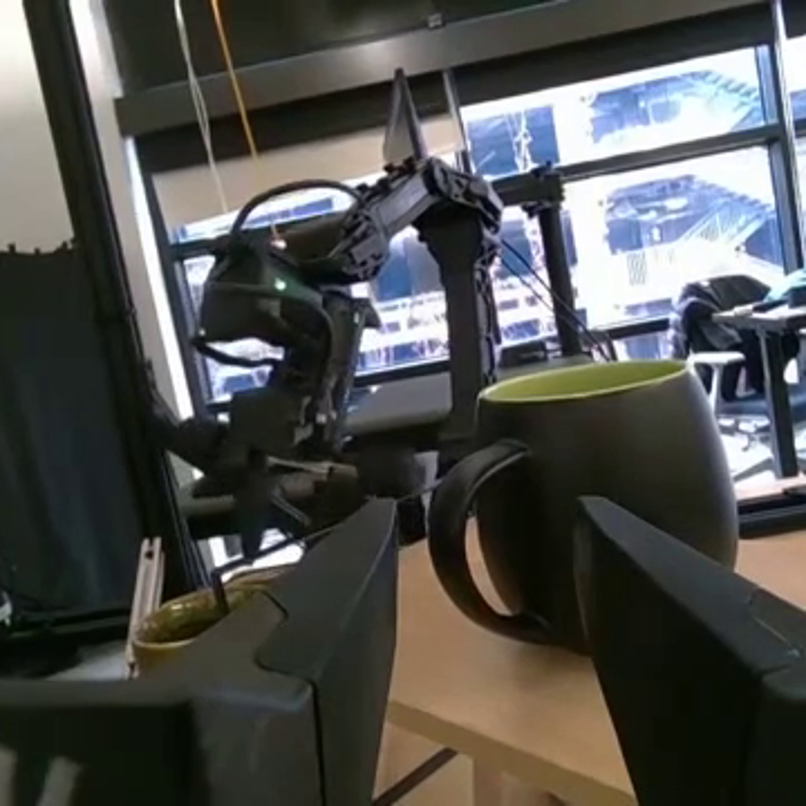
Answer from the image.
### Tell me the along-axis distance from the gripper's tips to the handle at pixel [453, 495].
13.4 cm

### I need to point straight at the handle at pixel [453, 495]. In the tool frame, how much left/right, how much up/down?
left by 0.2 cm, then down by 6.6 cm

